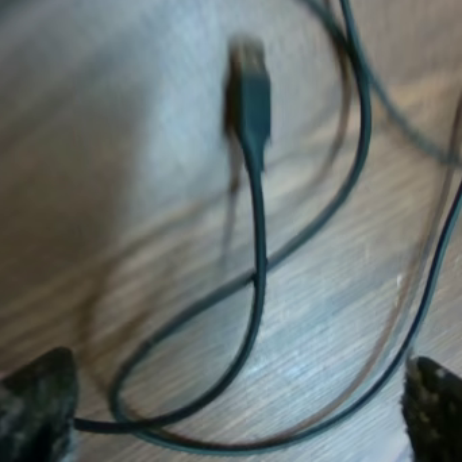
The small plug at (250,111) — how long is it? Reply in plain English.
Lengthwise, the small plug at (250,111) comes in at around 4.6 cm.
